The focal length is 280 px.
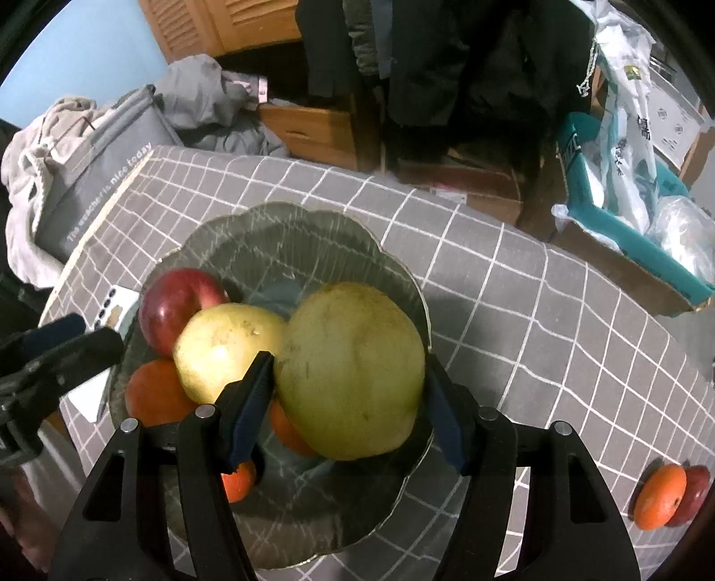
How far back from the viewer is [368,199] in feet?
0.722

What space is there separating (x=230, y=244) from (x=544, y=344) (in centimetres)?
26.5

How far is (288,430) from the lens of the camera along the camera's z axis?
0.130 meters

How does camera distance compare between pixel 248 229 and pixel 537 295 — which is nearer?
pixel 537 295

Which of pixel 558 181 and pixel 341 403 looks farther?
pixel 558 181

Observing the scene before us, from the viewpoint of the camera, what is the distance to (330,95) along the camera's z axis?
16.20 inches

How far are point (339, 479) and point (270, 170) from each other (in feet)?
0.912

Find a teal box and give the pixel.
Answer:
(626, 237)

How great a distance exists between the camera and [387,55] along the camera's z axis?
0.968 feet

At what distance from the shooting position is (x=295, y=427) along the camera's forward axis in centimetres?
10.0

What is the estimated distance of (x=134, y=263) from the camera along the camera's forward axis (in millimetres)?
272

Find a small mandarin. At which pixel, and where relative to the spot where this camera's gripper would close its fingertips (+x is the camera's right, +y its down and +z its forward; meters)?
(239,485), offset (-0.065, 0.083, -0.002)

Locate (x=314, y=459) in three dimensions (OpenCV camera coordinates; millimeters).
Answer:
(-20, 109, 152)

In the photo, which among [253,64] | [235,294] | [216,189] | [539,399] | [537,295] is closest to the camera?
[539,399]

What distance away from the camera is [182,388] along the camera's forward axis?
15.1 cm

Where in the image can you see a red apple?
[695, 494]

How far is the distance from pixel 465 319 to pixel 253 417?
5.59 inches

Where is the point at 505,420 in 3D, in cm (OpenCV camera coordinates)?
(4.9, 4.0, 6.7)

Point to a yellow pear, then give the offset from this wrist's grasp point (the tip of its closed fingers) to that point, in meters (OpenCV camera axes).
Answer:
(224, 349), offset (-0.065, -0.005, 0.003)

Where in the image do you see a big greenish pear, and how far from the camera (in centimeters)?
[353,371], 9.0 centimeters

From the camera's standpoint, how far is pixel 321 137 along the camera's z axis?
0.665 metres

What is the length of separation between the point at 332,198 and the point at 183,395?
7.57 inches

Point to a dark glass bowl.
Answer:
(291, 208)
